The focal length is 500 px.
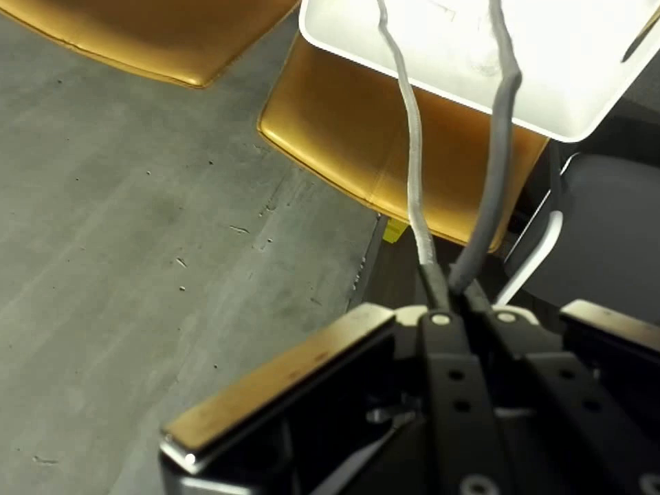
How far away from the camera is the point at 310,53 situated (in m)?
0.688

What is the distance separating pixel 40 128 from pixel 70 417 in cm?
39.3

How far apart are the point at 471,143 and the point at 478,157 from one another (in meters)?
0.023

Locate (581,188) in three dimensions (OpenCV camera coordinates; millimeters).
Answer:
(580, -136, 1130)

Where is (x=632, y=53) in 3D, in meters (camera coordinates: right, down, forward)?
(0.342, -0.219, 0.550)

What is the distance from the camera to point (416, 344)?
4.90 inches

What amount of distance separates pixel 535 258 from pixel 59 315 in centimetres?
86.3

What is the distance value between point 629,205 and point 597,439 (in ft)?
4.066

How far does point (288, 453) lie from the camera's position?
0.087 metres

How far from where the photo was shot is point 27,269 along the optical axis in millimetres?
549

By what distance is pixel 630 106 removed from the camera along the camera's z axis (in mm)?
1435

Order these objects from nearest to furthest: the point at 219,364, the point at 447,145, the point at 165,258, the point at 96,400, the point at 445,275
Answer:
the point at 445,275 < the point at 96,400 < the point at 219,364 < the point at 165,258 < the point at 447,145

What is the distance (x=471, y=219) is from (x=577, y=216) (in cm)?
67.4

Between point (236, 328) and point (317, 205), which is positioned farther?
point (317, 205)

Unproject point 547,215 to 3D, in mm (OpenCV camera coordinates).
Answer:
(459, -68, 1039)

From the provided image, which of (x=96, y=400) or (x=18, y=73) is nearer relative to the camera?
(x=96, y=400)

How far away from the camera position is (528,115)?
626mm

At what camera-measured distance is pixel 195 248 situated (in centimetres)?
62.8

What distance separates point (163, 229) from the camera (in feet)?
2.078

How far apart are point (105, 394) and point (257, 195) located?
0.326m

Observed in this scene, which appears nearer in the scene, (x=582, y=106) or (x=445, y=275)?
(x=445, y=275)

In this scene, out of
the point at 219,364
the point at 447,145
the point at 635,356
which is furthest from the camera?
the point at 447,145

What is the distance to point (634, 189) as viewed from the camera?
1096 mm
